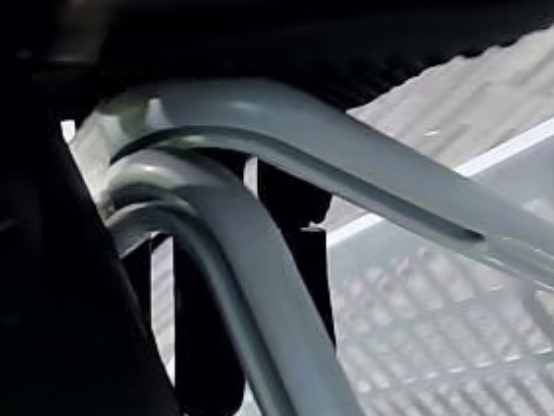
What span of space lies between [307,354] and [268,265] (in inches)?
0.43

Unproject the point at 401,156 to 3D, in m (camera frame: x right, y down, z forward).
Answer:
(0.015, -0.006, 0.080)

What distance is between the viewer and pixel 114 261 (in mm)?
60

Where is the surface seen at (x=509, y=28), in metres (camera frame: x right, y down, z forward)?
(0.022, -0.017, 0.066)

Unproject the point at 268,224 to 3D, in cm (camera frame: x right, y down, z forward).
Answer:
(-0.1, 0.2, 6.9)

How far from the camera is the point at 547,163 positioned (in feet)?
0.841

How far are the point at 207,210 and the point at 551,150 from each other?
214 millimetres

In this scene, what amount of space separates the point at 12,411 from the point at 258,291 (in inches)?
1.16

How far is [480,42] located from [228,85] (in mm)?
25

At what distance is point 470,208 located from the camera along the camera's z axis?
0.302ft

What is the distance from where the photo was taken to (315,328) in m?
0.068

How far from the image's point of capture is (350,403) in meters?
0.067

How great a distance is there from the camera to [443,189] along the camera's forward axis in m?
0.087

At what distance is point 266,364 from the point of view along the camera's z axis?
6.7 centimetres

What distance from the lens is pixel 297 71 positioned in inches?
2.58

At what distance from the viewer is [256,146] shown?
70 millimetres
